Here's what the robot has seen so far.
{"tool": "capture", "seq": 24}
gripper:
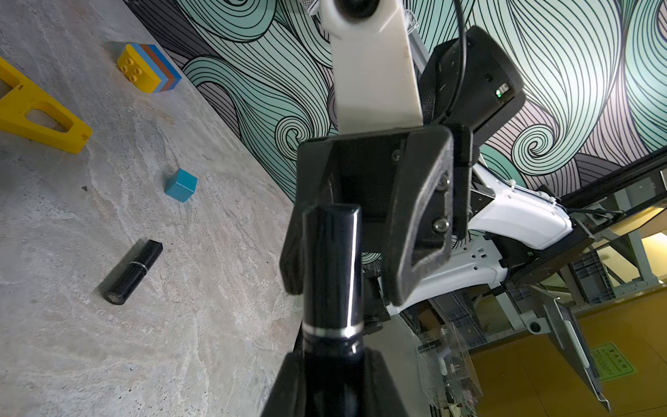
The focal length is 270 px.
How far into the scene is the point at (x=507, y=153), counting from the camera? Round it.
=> 66 cm
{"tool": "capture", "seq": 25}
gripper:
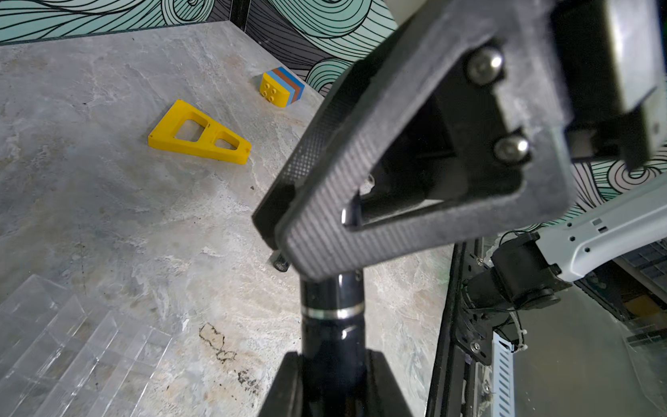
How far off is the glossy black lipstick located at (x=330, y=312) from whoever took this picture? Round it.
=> 8 cm
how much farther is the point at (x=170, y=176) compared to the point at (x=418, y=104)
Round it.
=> 30 cm
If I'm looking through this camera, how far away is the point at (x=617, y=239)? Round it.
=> 31 cm
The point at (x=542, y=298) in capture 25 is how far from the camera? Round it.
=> 37 cm
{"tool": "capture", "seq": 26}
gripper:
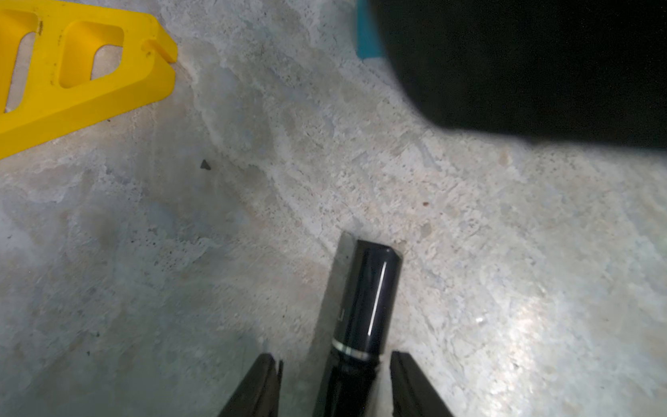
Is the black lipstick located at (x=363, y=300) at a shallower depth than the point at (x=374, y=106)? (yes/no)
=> yes
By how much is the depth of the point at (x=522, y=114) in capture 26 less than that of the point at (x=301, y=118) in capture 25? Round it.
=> 44 cm
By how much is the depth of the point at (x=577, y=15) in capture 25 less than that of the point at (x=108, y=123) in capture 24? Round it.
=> 32 cm
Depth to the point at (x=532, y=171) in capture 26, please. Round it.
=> 12 cm
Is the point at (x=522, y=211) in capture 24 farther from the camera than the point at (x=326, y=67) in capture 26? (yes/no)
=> yes
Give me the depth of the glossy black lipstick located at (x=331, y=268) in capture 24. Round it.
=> 8 cm
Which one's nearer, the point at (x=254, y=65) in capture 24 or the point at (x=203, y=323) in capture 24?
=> the point at (x=203, y=323) in capture 24
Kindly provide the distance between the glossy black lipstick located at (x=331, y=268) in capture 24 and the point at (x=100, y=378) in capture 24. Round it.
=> 30 cm
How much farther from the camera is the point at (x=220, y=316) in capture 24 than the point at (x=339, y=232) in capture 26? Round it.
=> 25 cm
